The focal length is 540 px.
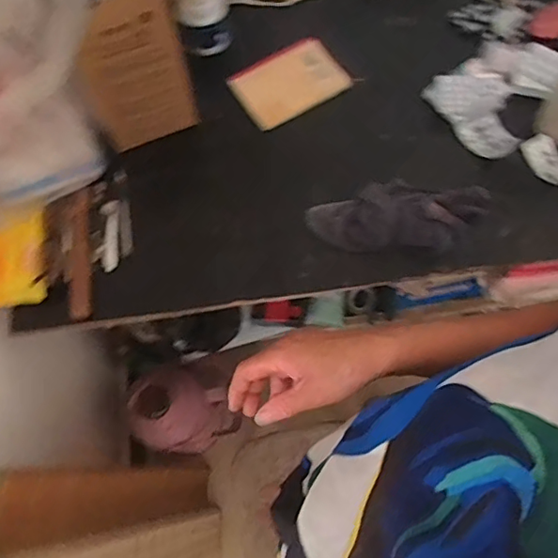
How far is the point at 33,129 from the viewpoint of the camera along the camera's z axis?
2.043 feet

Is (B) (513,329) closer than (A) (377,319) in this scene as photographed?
Yes

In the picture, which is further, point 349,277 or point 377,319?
point 377,319

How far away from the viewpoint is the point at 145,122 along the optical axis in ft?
2.383

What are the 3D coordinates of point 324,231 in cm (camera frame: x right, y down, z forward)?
(6.2, -6.4, 72.5)

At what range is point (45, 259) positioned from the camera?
703 millimetres

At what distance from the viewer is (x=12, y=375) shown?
1.089 m

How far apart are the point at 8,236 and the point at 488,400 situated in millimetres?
620

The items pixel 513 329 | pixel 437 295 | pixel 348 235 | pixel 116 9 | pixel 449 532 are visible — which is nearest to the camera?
pixel 449 532

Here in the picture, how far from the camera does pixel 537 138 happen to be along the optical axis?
76.0 centimetres

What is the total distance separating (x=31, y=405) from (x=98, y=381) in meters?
0.155

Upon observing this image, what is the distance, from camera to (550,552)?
196 mm

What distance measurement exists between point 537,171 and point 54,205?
2.181ft

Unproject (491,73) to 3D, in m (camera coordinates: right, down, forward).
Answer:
(0.315, -0.304, 0.793)

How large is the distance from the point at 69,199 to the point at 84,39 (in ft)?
0.749

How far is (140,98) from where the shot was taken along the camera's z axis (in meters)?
0.679

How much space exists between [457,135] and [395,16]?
238 mm

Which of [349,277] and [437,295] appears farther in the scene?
[437,295]

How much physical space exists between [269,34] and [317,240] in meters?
0.385

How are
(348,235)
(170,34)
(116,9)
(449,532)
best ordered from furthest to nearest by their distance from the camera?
(348,235)
(170,34)
(116,9)
(449,532)

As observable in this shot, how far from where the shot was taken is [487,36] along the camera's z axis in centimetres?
83.4

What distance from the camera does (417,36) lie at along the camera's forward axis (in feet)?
2.809

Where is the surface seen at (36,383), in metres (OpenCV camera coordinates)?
(-0.509, 0.220, 1.125)
